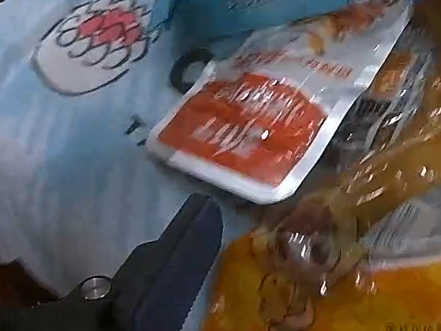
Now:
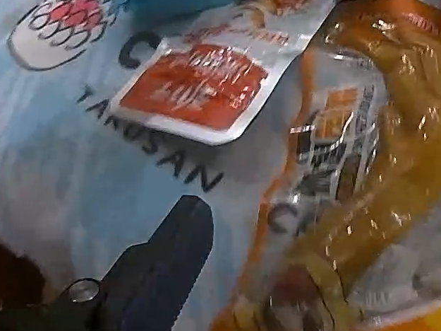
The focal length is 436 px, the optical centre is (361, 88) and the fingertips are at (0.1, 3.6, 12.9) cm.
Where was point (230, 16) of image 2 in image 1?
[284, 39]
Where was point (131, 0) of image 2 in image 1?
[174, 15]
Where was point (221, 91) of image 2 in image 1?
[272, 134]
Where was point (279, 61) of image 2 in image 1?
[340, 100]
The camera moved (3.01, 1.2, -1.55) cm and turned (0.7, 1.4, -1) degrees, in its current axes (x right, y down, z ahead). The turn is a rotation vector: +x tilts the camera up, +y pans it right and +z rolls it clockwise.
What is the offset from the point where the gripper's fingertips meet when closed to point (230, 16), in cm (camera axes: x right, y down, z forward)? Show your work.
Match in image 1: (284, 39)
Lens distortion: too large to triangulate
Depth ~ 18.8 cm
Right of the camera ~ -5.9 cm
Down from the camera ~ -3.2 cm
From the fingertips = (right, down, depth) - fingertips = (-5.9, -3.2, 18.8) - (0.1, 3.6, 12.9) = (-6.0, -6.8, 5.9) cm
Between the fingers? no
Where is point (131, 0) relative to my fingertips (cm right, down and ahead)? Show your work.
Match in image 1: (174, 15)
Lens distortion: too large to triangulate
Depth ~ 18.0 cm
Right of the camera ~ -10.7 cm
Down from the camera ~ -4.1 cm
From the fingertips = (right, down, depth) - fingertips = (-10.7, -4.1, 18.0) - (0.1, 3.6, 12.9) = (-10.8, -7.7, 5.1) cm
Between the fingers? no
